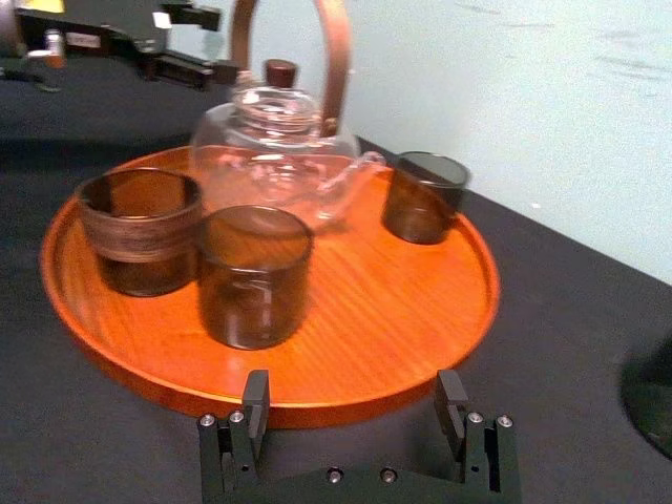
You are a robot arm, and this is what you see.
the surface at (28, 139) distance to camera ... 0.43 metres.
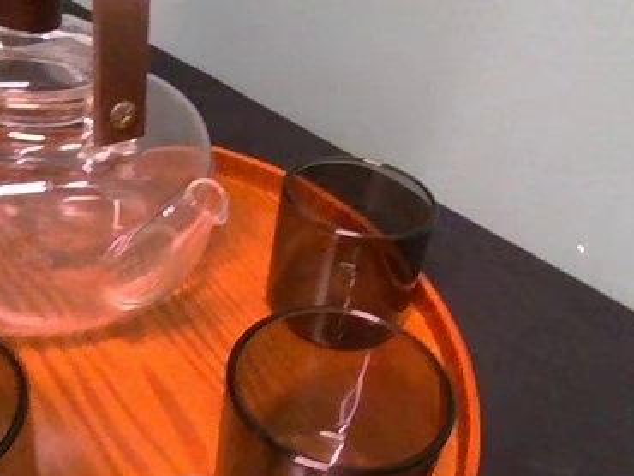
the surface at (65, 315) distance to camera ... 0.25 metres.
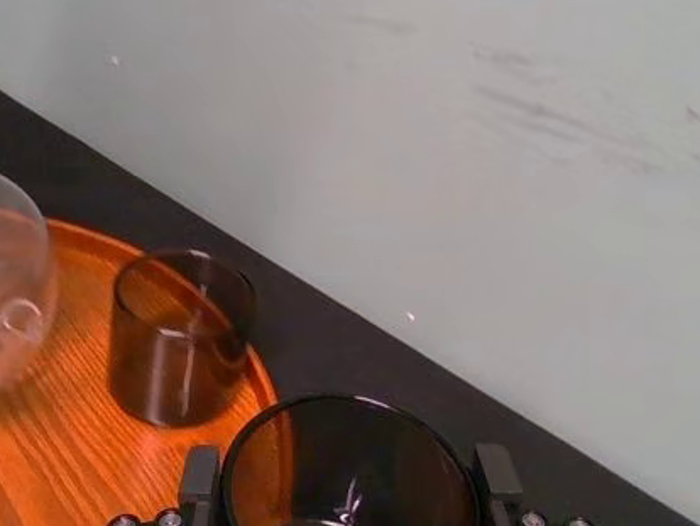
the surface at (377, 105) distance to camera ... 0.39 metres.
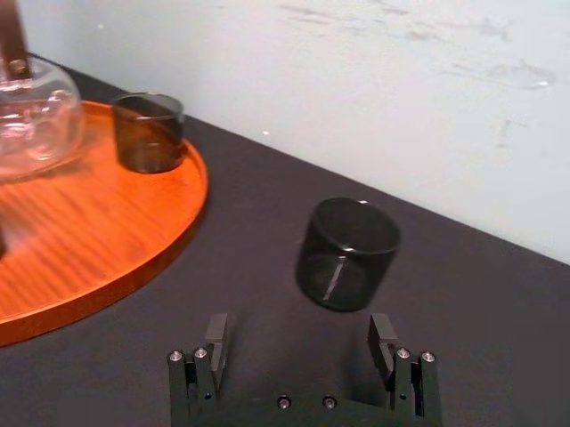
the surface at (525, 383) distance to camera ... 0.23 metres.
